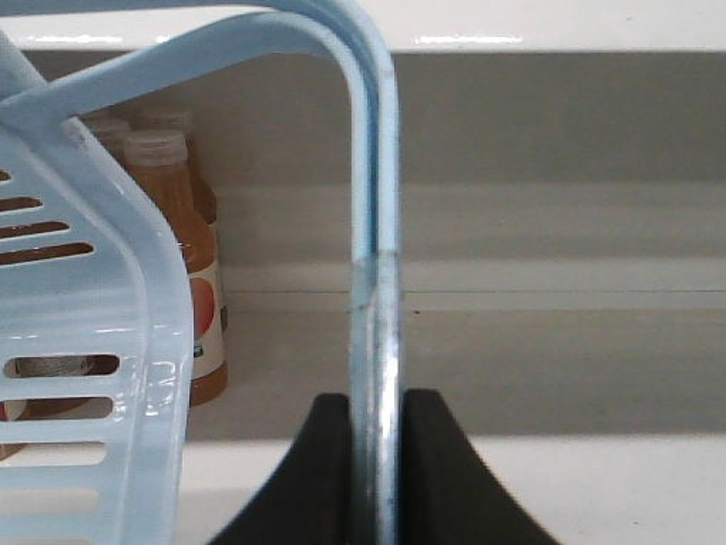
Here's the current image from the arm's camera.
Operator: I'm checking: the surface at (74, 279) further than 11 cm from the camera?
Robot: Yep
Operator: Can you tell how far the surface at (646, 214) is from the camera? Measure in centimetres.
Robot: Close to 60.2 cm.
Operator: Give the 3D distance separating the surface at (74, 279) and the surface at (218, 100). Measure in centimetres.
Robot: Looks like 29.6 cm.
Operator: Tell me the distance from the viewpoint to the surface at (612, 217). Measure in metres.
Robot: Roughly 0.602 m from the viewpoint.
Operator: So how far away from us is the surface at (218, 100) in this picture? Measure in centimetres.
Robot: Looks like 51.2 cm.
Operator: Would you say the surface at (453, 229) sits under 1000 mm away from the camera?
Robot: Yep
